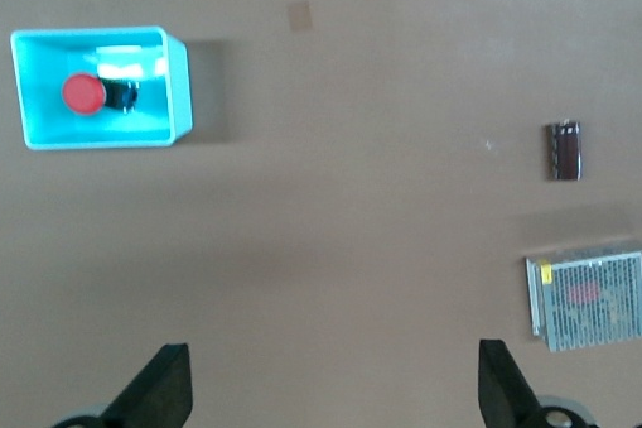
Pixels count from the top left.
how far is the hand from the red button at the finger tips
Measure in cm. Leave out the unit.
40.3
